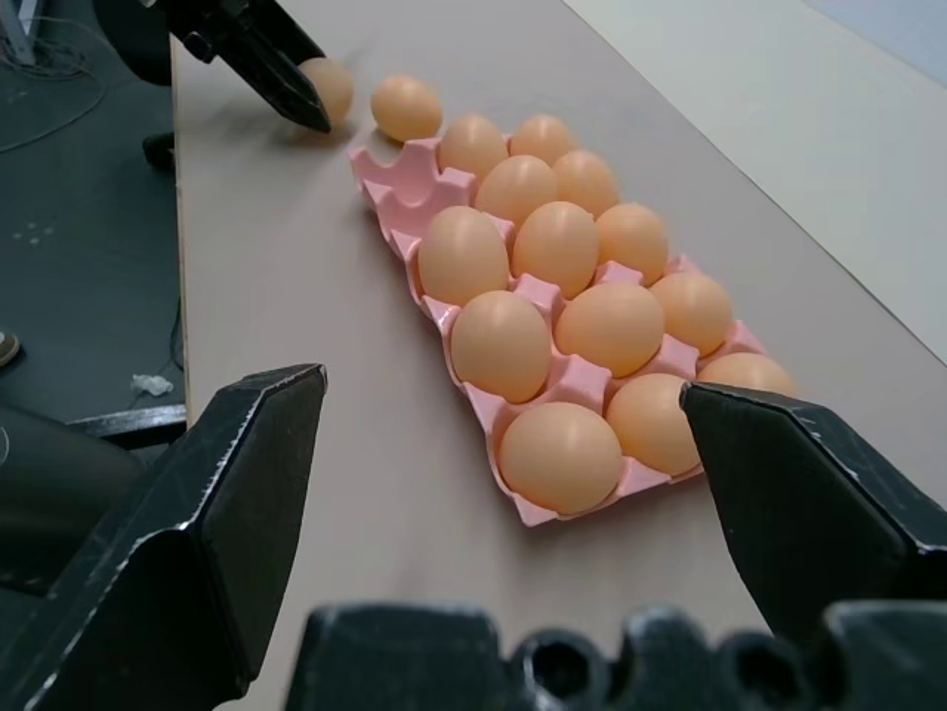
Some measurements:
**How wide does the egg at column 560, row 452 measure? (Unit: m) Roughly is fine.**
About 0.04 meters.

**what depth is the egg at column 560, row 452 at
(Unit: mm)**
About 193 millimeters.

